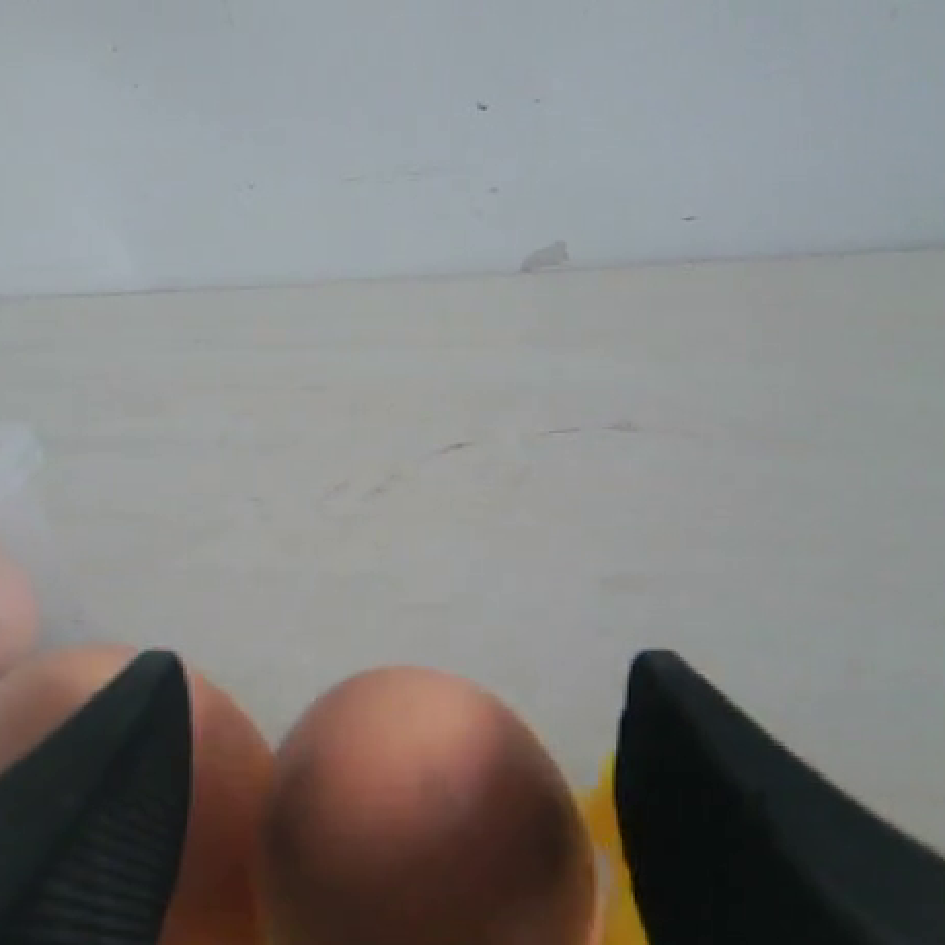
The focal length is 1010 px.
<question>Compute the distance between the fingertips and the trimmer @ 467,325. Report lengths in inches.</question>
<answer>Trimmer not visible.</answer>
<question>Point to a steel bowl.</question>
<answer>No steel bowl in this image.</answer>
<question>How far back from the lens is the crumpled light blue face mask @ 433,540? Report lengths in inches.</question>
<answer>Not in view.</answer>
<question>What's the distance from the claw tips to the egg @ 418,822? Report lengths in inches.</question>
<answer>About 0.6 inches.</answer>
